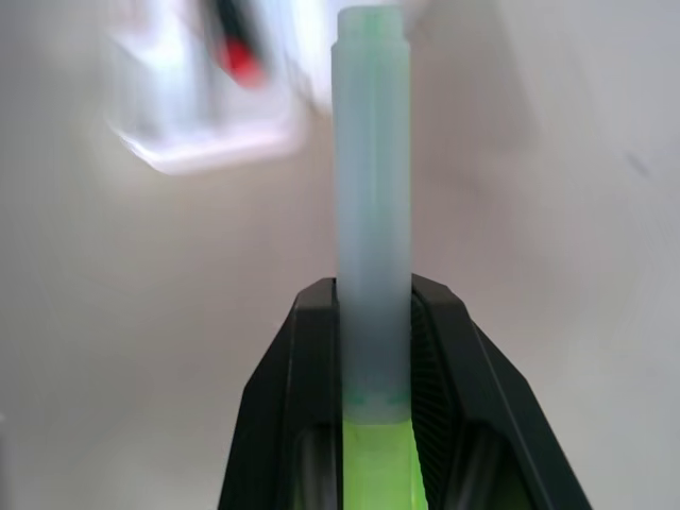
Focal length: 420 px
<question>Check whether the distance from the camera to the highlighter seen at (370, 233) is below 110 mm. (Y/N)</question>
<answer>Y</answer>
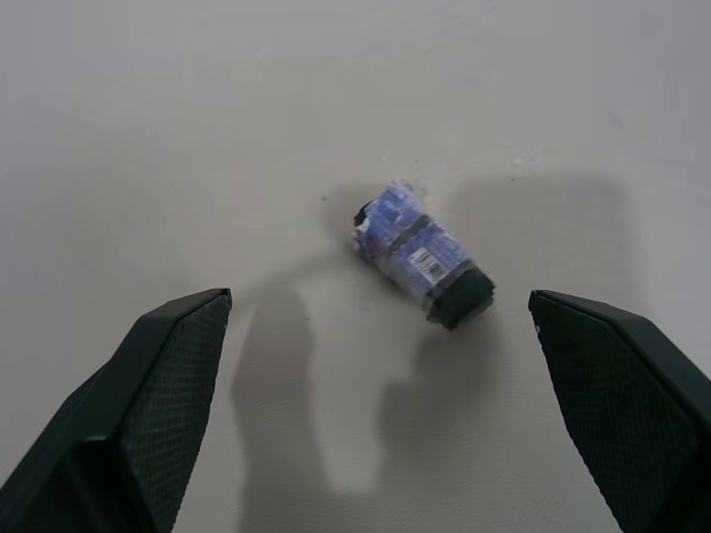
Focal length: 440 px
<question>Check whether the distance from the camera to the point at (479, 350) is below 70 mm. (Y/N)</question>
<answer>N</answer>
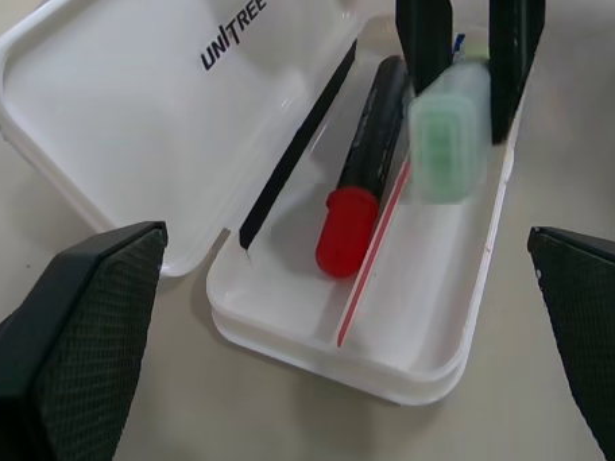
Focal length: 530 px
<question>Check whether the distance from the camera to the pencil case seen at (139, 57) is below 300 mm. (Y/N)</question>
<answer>Y</answer>
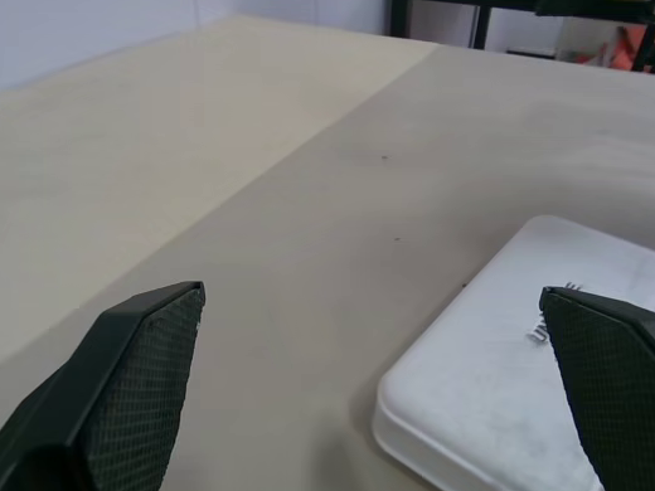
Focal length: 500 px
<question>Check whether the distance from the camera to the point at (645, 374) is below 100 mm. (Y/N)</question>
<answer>Y</answer>
